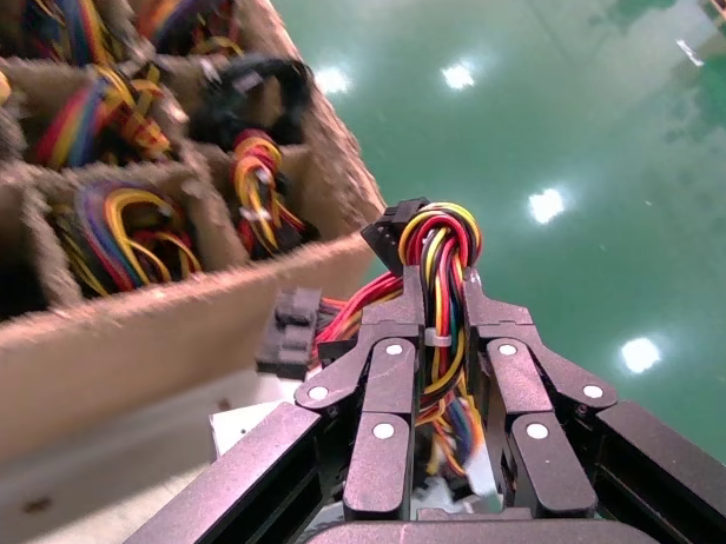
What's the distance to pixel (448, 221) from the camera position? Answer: About 15.2 centimeters
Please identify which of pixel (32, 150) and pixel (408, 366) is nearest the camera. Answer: Pixel (408, 366)
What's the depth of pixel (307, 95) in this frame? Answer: About 38.6 centimeters
